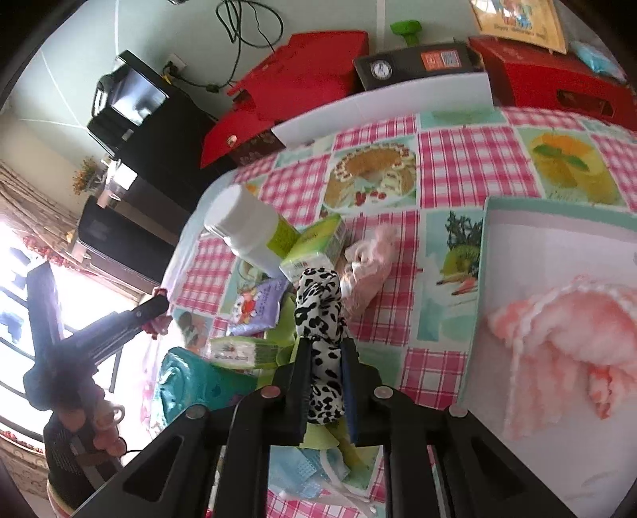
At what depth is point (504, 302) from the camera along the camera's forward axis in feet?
0.450

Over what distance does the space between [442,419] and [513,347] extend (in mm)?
64

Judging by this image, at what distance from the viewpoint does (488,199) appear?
0.142m

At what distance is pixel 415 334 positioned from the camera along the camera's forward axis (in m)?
0.168

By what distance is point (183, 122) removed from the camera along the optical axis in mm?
550

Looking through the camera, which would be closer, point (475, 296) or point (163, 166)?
point (475, 296)

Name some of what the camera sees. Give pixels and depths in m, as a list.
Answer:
- green tissue pack (239, 353): 0.159 m
- green carton (315, 249): 0.195 m
- white tray (514, 223): 0.148 m
- pale pink soft cloth (368, 267): 0.170 m
- leopard-print scrunchie (321, 319): 0.119 m
- blue face mask (307, 470): 0.135 m

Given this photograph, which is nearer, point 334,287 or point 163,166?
point 334,287

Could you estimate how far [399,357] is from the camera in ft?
0.545

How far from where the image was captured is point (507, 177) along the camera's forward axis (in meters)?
0.168

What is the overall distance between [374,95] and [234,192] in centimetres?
28.3

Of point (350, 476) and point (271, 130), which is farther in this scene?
point (271, 130)

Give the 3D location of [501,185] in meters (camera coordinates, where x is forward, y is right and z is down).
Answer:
(0.170, 0.165, -0.089)

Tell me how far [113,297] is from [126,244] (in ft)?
5.578

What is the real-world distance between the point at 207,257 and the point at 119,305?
2.153 meters

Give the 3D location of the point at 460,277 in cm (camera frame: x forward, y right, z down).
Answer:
(16.6, 10.4, -0.3)

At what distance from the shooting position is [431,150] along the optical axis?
0.227 m

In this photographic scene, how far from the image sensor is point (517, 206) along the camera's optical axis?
0.445ft
